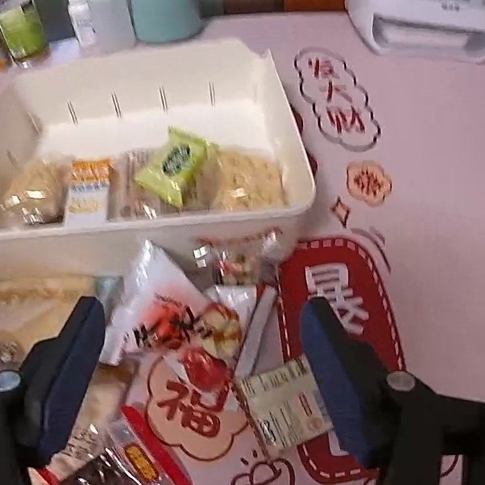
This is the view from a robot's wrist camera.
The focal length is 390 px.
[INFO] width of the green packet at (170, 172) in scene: 4.2 centimetres
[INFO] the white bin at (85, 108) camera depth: 46.2 centimetres
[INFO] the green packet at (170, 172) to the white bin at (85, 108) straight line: 20.3 centimetres
